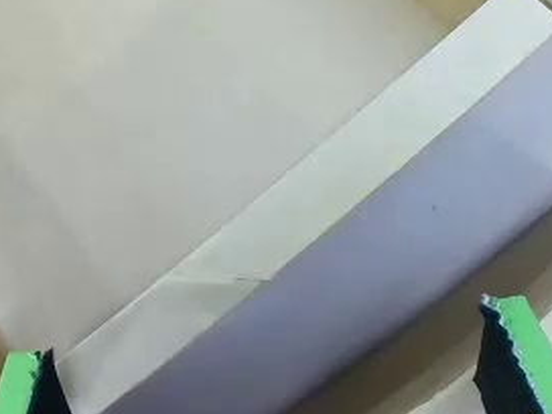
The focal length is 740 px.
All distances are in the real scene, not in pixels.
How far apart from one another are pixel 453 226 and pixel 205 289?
0.114 m

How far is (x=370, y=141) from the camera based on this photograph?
0.148 meters

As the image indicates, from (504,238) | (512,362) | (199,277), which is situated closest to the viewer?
(512,362)

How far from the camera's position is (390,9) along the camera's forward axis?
9.37 inches

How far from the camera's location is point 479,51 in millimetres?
149

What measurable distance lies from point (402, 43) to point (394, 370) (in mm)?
107

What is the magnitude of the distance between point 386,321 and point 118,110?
11.4cm

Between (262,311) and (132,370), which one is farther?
(262,311)

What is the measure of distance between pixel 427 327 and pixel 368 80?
8.2 centimetres

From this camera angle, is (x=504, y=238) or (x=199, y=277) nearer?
(x=199, y=277)

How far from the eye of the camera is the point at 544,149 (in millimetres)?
236

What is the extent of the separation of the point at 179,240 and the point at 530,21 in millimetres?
137

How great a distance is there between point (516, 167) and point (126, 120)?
13.2 centimetres

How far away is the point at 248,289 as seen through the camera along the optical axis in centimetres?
15.0

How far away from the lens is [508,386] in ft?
0.405

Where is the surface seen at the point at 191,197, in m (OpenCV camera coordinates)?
(-0.028, -0.003, 0.243)

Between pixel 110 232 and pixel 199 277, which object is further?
pixel 110 232

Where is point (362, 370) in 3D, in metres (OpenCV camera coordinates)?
(0.027, 0.051, 0.225)

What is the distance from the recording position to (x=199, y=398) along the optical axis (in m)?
0.243

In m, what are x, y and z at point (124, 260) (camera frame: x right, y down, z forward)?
(-0.051, 0.018, 0.244)

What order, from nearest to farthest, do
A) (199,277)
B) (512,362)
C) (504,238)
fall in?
1. (512,362)
2. (199,277)
3. (504,238)

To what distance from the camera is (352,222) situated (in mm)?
240

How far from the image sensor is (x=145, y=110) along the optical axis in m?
0.243
